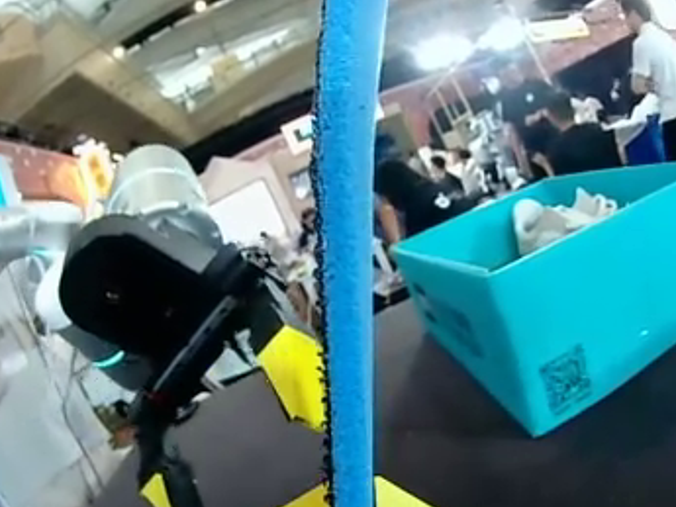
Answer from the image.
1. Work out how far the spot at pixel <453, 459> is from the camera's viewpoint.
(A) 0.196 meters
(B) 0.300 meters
(B) 0.300 meters
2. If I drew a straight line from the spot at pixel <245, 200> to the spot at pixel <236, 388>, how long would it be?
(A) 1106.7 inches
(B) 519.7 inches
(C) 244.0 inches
(C) 244.0 inches
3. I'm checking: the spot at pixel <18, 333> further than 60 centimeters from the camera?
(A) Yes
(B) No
(A) Yes
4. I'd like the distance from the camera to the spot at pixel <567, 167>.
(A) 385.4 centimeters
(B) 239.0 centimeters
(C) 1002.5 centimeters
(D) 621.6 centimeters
(B) 239.0 centimeters
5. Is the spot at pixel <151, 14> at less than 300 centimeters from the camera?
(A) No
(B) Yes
(A) No
